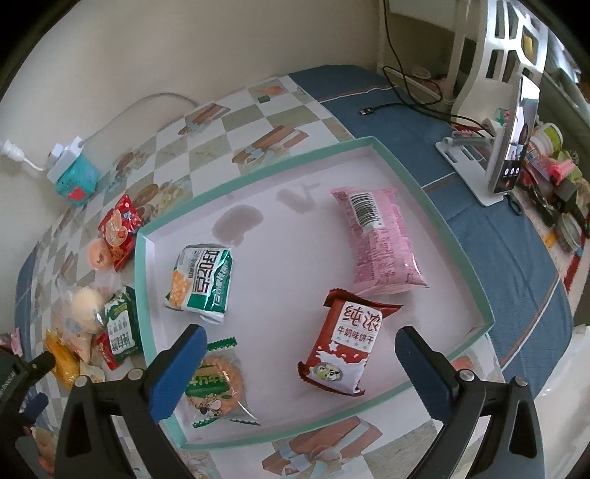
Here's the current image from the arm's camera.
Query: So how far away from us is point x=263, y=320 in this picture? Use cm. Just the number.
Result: 18.8
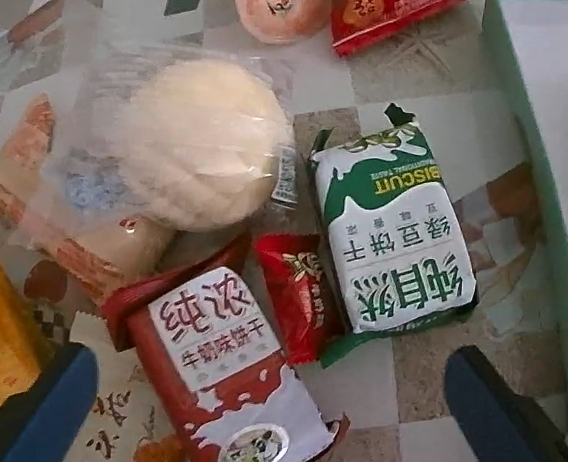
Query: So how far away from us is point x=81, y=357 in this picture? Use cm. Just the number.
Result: 9.2
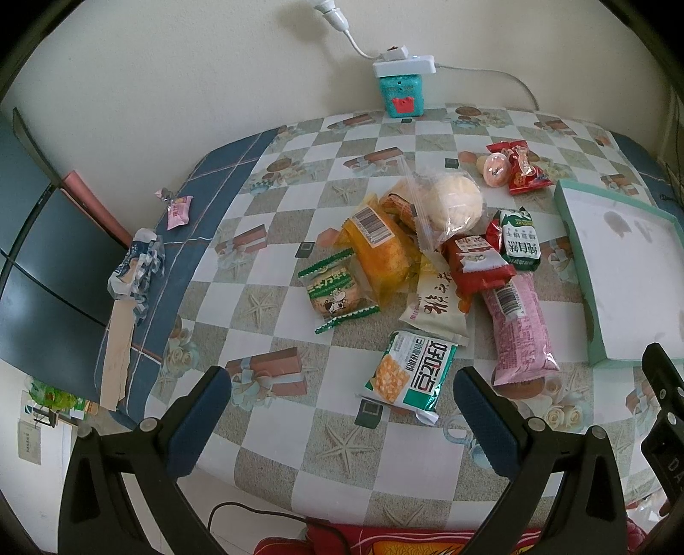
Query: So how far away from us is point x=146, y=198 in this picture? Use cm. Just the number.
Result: 87.2
